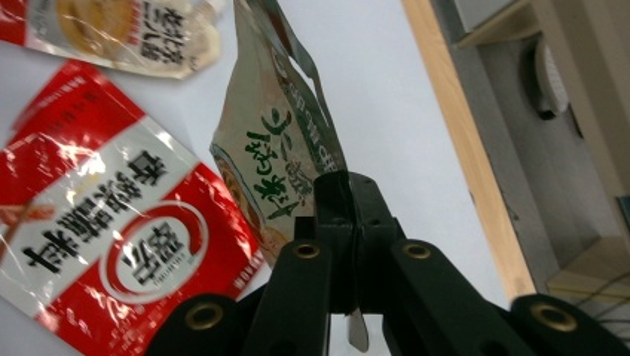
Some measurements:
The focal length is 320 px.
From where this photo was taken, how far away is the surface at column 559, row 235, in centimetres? About 150.8 centimetres from the camera.
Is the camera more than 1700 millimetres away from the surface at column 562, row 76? no
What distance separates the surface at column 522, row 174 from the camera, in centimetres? Looks like 147.9 centimetres.
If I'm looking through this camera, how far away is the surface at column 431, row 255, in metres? I'd say 0.069 metres.
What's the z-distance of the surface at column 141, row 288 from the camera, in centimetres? Roughly 24.2 centimetres.
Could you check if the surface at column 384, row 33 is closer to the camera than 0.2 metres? no
